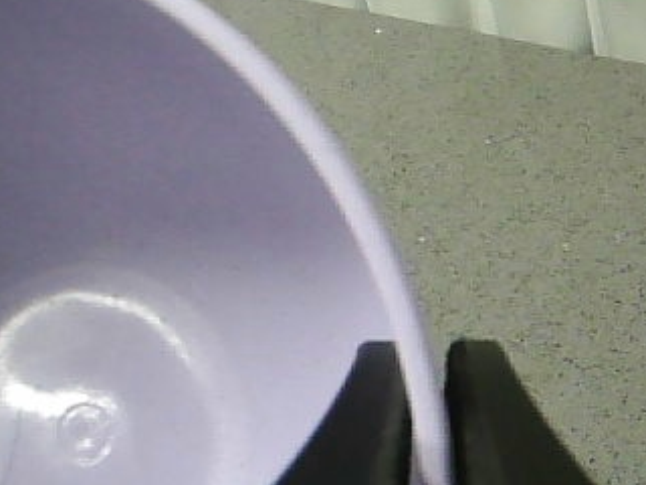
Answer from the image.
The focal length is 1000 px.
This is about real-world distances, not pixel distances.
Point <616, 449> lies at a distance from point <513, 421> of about 18.6 in.
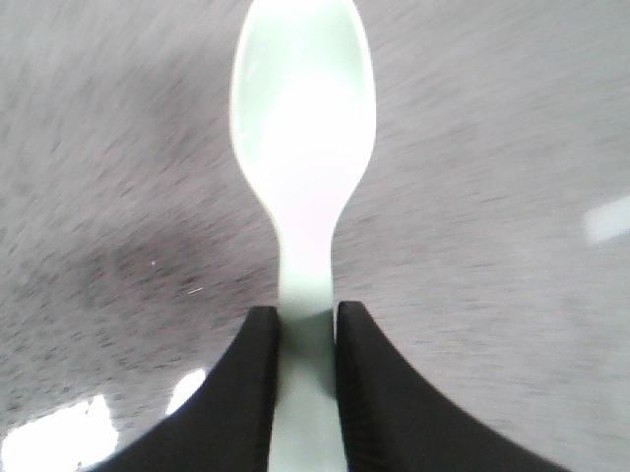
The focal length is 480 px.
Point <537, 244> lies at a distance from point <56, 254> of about 10.4 in.
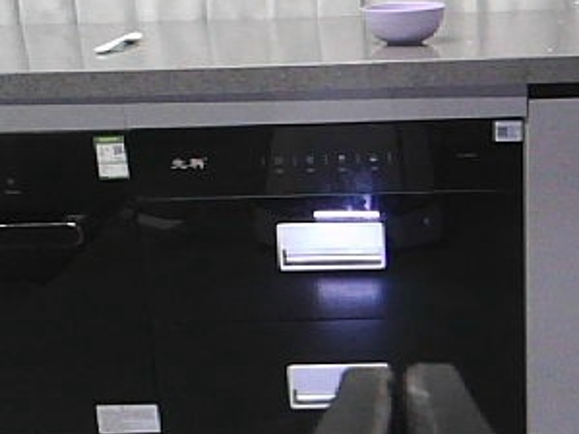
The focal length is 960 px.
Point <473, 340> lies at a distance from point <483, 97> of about 15.4 in.
